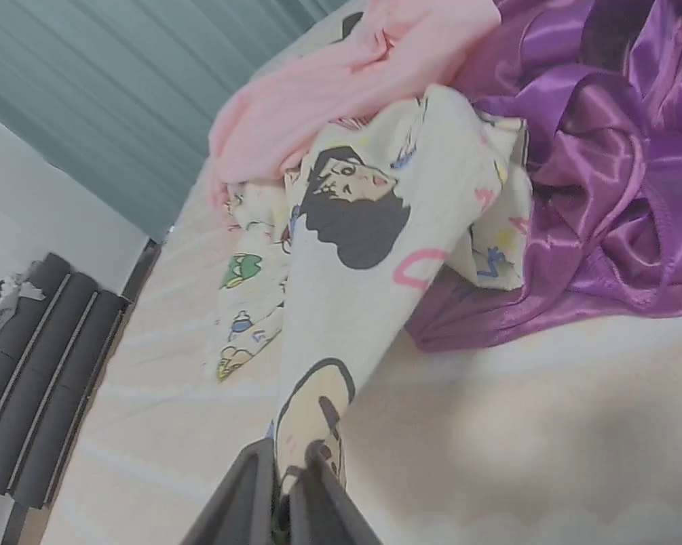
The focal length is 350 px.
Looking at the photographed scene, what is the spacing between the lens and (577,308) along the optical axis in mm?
143

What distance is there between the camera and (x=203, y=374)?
0.933 feet

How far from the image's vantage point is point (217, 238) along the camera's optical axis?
437 mm

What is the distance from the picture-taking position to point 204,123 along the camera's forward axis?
1.483 metres

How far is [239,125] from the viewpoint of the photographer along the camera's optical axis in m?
0.360

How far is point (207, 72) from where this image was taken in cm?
128.5

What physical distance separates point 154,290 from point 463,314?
1.509ft

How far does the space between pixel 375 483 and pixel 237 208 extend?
30.1 cm

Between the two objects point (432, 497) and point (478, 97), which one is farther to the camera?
point (478, 97)

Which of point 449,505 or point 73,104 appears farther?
point 73,104

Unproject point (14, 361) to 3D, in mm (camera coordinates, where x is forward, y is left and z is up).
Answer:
(1129, 1449, -424)

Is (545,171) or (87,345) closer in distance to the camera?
(545,171)

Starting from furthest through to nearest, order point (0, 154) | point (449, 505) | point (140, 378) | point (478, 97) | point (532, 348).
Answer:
point (0, 154) → point (140, 378) → point (478, 97) → point (532, 348) → point (449, 505)

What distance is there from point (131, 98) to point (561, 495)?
6.034 feet

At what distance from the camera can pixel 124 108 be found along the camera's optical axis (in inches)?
53.61

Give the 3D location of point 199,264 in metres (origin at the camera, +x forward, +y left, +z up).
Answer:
(0.426, 0.181, 0.010)

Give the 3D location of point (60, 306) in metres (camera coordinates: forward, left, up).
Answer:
(1.408, 1.403, -0.184)

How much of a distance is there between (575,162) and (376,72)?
0.141 metres

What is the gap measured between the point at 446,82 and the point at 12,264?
230.6cm

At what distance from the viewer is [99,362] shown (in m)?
1.507

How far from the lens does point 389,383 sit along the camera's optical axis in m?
0.184

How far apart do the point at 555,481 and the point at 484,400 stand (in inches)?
1.82

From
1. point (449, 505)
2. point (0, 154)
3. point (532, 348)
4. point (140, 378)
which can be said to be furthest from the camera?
point (0, 154)
